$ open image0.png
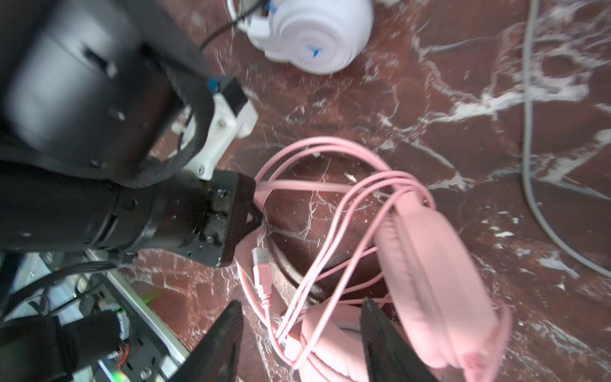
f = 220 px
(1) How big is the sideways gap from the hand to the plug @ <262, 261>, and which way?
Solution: 0.033 metres left
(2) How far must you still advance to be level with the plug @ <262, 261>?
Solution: Around 0.087 metres
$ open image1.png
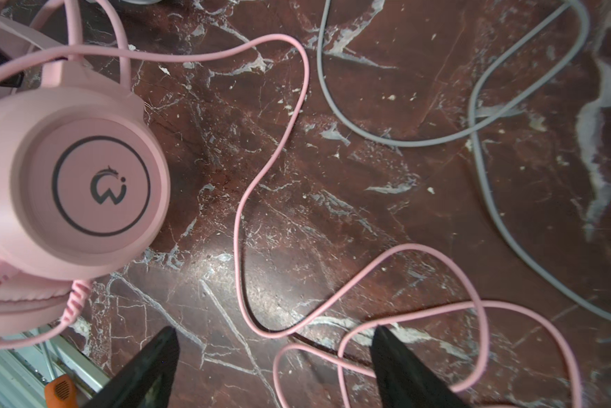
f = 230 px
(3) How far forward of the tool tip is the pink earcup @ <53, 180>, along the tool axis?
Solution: Around 0.045 metres
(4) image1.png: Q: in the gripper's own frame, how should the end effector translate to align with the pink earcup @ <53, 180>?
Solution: 0.104 metres left; 0.046 metres up
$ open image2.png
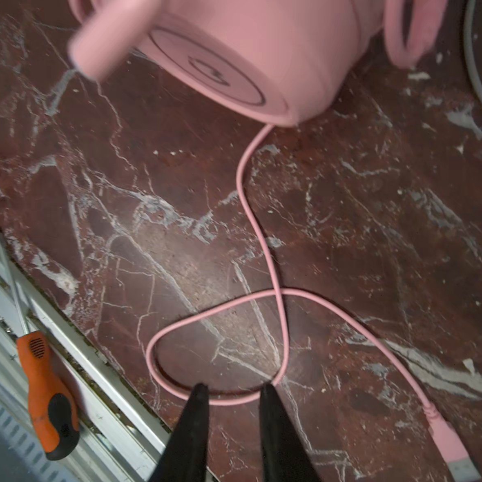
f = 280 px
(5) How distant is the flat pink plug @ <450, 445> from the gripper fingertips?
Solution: Around 0.193 metres
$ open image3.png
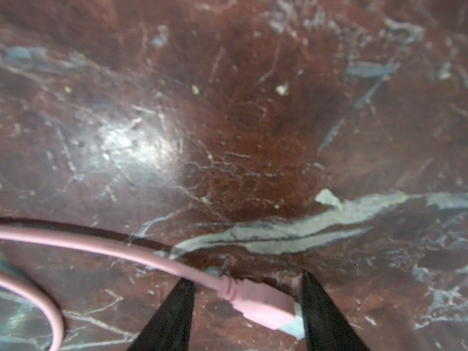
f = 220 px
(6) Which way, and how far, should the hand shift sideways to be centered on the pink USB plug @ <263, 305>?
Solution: 0.008 metres right
